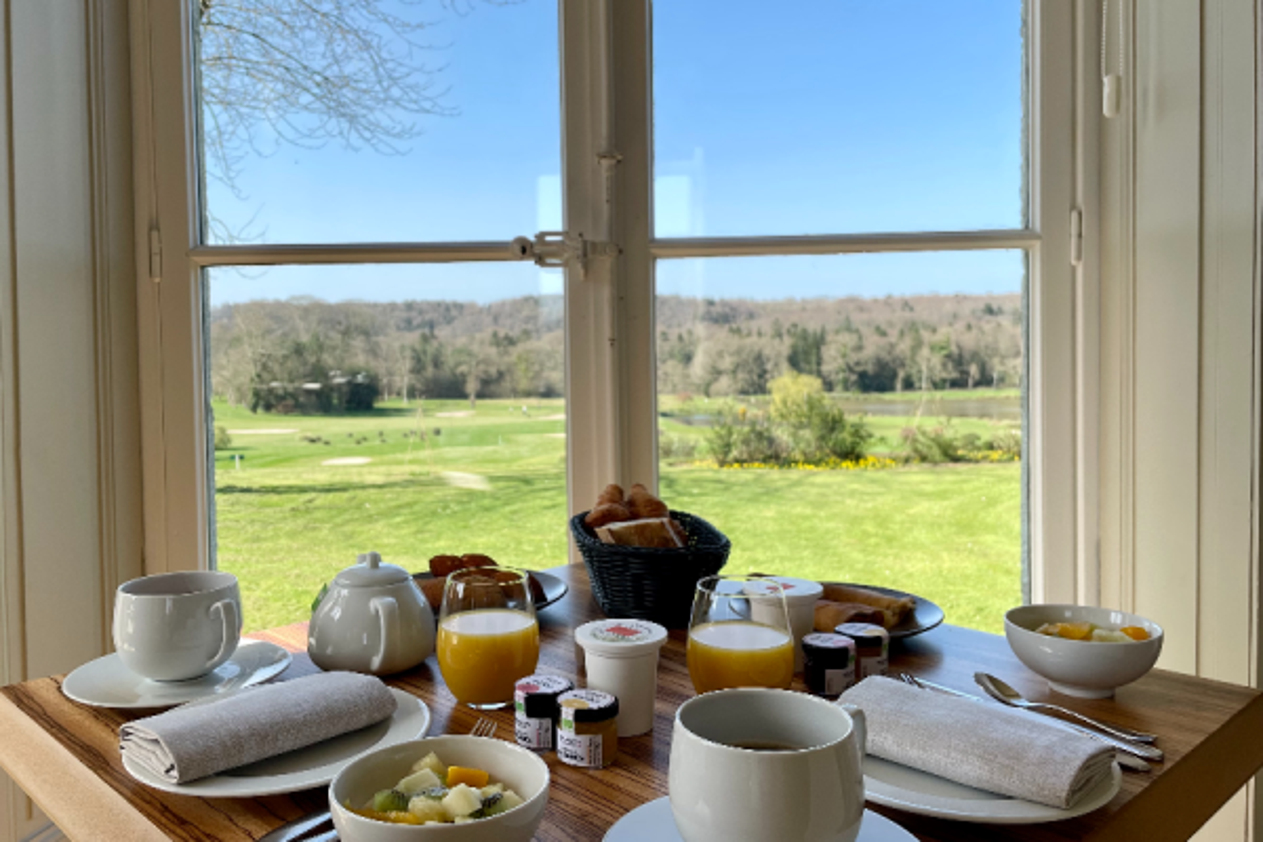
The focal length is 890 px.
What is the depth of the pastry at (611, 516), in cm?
126.7
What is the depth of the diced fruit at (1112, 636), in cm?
94.7
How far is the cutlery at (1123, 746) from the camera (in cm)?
78.0
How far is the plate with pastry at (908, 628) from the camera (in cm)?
114.7
